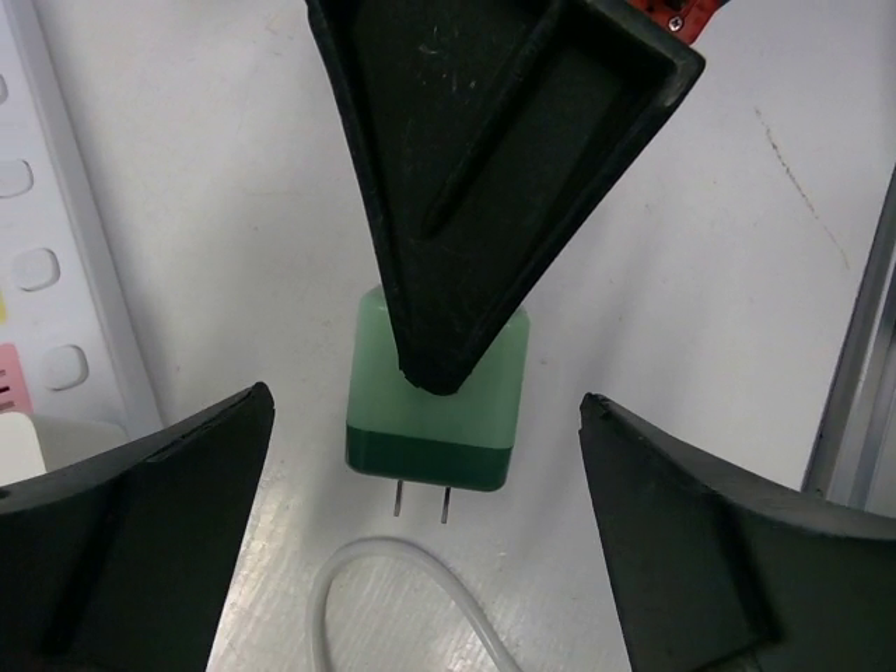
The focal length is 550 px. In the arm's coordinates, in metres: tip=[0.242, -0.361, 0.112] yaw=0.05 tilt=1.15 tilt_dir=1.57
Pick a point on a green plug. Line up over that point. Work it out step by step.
Green plug: at (409, 434)
Spot straight below the gripper: (424, 404)
Offset right in the image: about -0.003 m
Offset up in the image: about -0.010 m
Image right, in the arm's axes = (cos(yaw), sin(yaw)) = (cos(0.05), sin(0.05)) = (0.999, 0.050)
Image up, in the arm's axes = (-sin(yaw), cos(yaw)) = (-0.050, 0.999)
Move = offset right * image right + offset up * image up = -0.003 * (0.999, 0.050) + (-0.010) * (-0.050, 0.999) = (-0.002, -0.010) m
New position = tip + move = (0.242, -0.361) + (-0.002, -0.010) = (0.240, -0.371) m
Distance to move = sqrt((-0.002)^2 + (-0.010)^2) = 0.010 m
Already lined up (within 0.02 m)? 0.010 < 0.02, so yes
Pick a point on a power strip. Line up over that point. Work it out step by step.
Power strip: at (70, 356)
Spot straight below the gripper: (424, 404)
Offset right in the image: about -0.131 m
Offset up in the image: about 0.025 m
Image right, in the arm's axes = (cos(yaw), sin(yaw)) = (cos(0.05), sin(0.05)) = (0.999, 0.050)
Image up, in the arm's axes = (-sin(yaw), cos(yaw)) = (-0.050, 0.999)
Move = offset right * image right + offset up * image up = -0.131 * (0.999, 0.050) + 0.025 * (-0.050, 0.999) = (-0.132, 0.018) m
New position = tip + move = (0.242, -0.361) + (-0.132, 0.018) = (0.110, -0.343) m
Distance to move = sqrt((-0.132)^2 + 0.018^2) = 0.133 m
Already lined up (within 0.02 m)? 0.133 >= 0.02, so no
